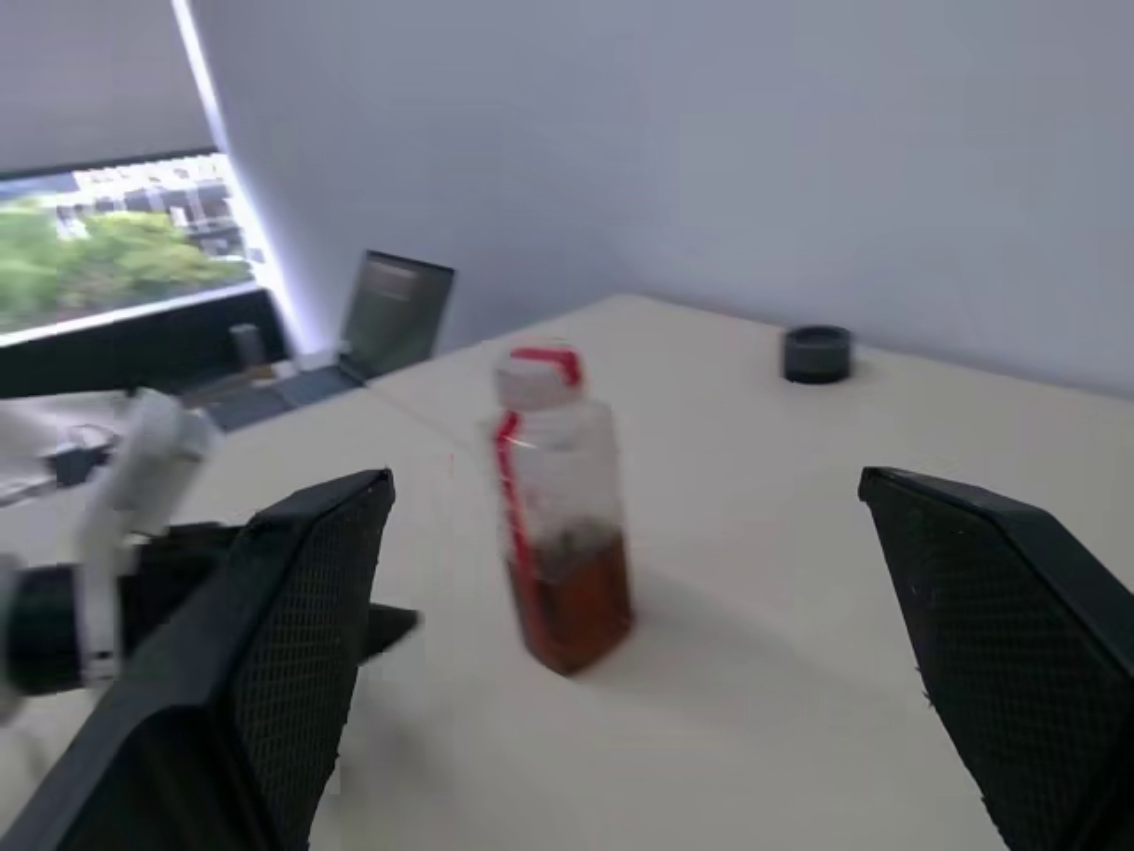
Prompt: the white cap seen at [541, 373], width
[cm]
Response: 3.8

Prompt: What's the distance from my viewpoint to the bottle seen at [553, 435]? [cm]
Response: 29.9

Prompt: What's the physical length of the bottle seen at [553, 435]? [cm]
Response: 15.7

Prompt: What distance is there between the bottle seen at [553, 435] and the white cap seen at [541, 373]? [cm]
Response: 2.7

